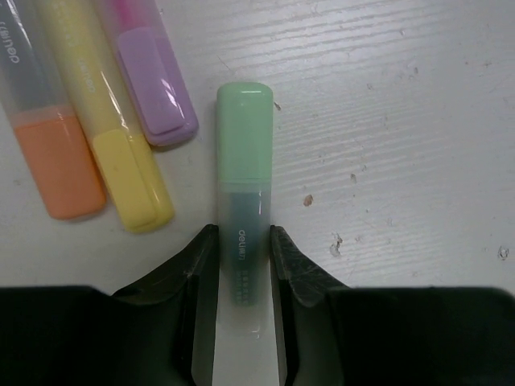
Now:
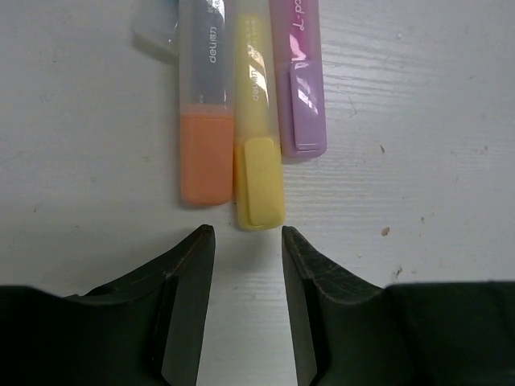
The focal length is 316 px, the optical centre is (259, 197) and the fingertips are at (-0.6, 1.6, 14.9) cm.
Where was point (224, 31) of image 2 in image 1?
[20, 23]
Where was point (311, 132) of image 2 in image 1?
[163, 112]
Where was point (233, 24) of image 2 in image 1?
[38, 12]
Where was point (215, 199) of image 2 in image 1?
[82, 209]
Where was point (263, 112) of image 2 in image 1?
[105, 102]
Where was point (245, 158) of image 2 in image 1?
[98, 157]
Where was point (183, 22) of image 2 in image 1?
out of view
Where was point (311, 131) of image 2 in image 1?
[162, 111]
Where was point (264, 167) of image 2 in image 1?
[117, 164]
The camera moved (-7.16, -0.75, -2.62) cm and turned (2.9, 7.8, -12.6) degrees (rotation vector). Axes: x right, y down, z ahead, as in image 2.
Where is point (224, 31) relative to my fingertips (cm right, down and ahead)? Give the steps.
Match in image 1: (20, 23)
Lens distortion: small
Without the rotation = (20, 23) rotated by (-2.9, -7.8, 12.6) degrees = (2, -31)
Parallax in x = 2 - 224 = -222 px
Pixels from centre = 2 - 259 = -257 px
Depth = (focal length * move right - pixels from centre * move ahead) / parallax = (316 * (-7.16) - (-257) * (-2.62)) / (-222) = (-2262.56 - 673.34) / (-222) = -2935.9 / (-222) = 13.2 cm
Right of the camera = (x - centre x) * depth / focal length = (224 - 259) * 13.2 / 316 = -1.5 cm
Down from the camera = (y - centre y) * depth / focal length = (31 - 197) * 13.2 / 316 = -6.9 cm
From the fingertips = (right, down, depth) - fingertips = (-1.5, -6.9, 13.2) - (-0.6, 1.6, 14.9) = (-0.9, -8.5, -1.7) cm
Between the fingers? no
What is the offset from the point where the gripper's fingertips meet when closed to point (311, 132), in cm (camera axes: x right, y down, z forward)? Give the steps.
Match in image 1: (163, 112)
Lens distortion: small
Without the rotation = (163, 112) rotated by (-2.9, -7.8, 12.6) degrees = (136, 101)
Parallax in x = 136 - 311 = -175 px
Pixels from centre = 136 - 259 = -123 px
Depth = (focal length * move right - pixels from centre * move ahead) / parallax = (316 * (-7.16) - (-123) * (-2.62)) / (-175) = (-2262.56 - 322.26) / (-175) = -2584.82 / (-175) = 14.8 cm
Right of the camera = (x - centre x) * depth / focal length = (311 - 259) * 14.8 / 316 = 2.4 cm
Down from the camera = (y - centre y) * depth / focal length = (132 - 197) * 14.8 / 316 = -3.0 cm
From the fingertips = (right, down, depth) - fingertips = (2.4, -3.0, 14.8) - (-0.6, 1.6, 14.9) = (3.0, -4.6, -0.1) cm
Between the fingers? no
